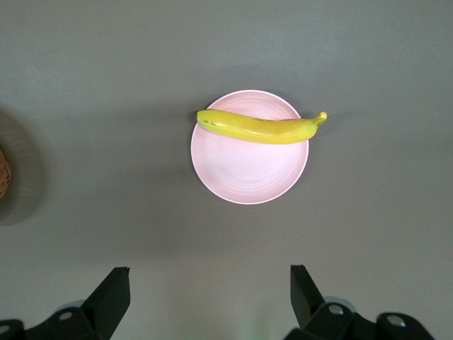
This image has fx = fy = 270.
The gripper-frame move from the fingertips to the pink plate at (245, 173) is 46 mm right, 18 mm up and 332 mm forward.
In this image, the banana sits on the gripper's right.
